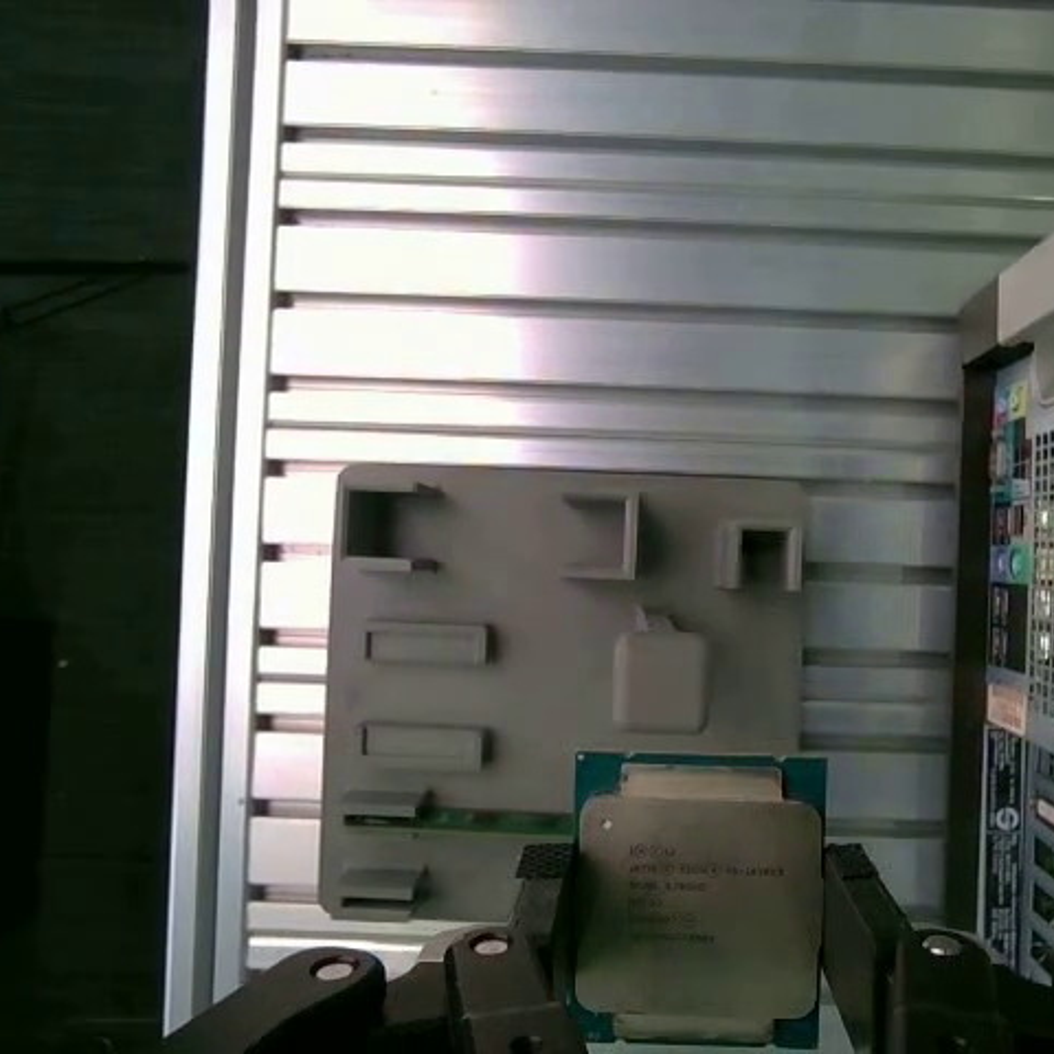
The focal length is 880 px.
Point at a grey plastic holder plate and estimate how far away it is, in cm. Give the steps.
Location: (528, 615)
Edge pixels: (329, 689), (798, 707)
Size in the image = sqrt((798 - 329)**2 + (707 - 689)**2) = 469 px
Real size ~ 21.6 cm
Depth = focal length * real size / size in the image = 880 * 21.6 / 469 = 40.5 cm
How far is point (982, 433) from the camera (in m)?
0.391
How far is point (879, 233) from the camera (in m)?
0.413
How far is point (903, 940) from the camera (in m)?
0.114
